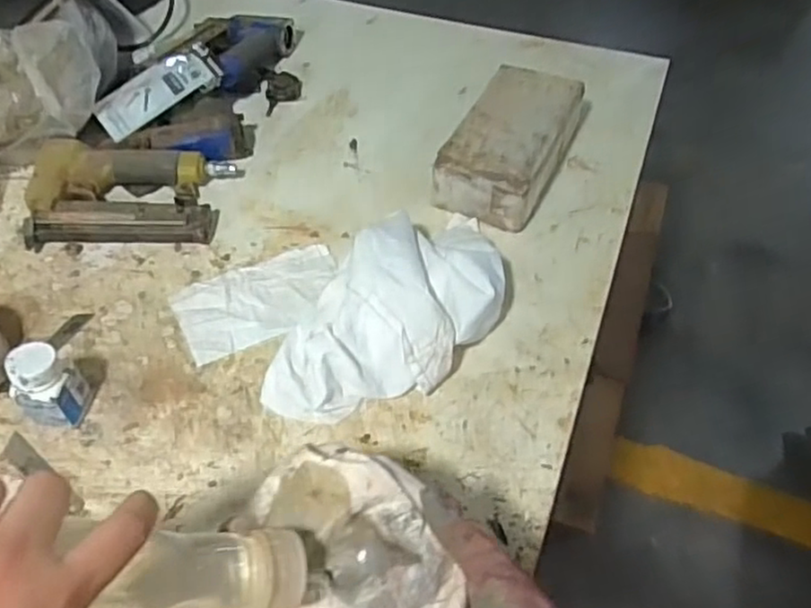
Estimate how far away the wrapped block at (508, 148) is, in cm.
73.9
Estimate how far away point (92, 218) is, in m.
0.700
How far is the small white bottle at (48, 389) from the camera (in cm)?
53.9
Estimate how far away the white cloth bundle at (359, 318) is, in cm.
59.9
